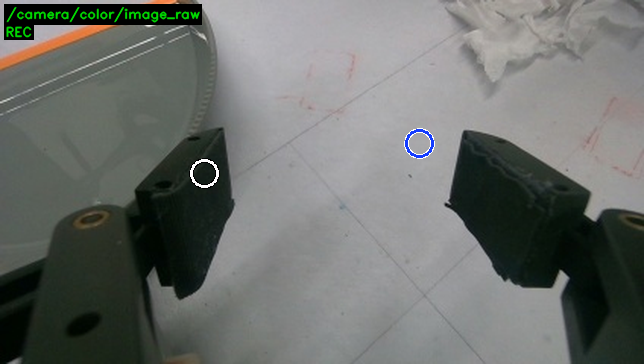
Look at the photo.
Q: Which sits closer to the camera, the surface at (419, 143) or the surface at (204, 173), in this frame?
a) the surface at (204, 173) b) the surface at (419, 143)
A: a
